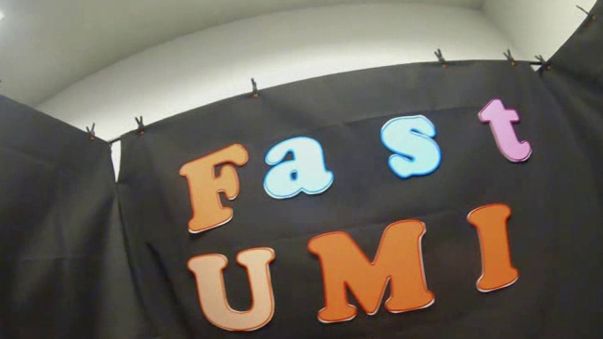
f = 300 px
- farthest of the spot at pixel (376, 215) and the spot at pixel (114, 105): the spot at pixel (114, 105)
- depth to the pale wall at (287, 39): 237 centimetres
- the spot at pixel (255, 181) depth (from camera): 115 centimetres
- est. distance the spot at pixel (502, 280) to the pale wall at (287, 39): 242 centimetres
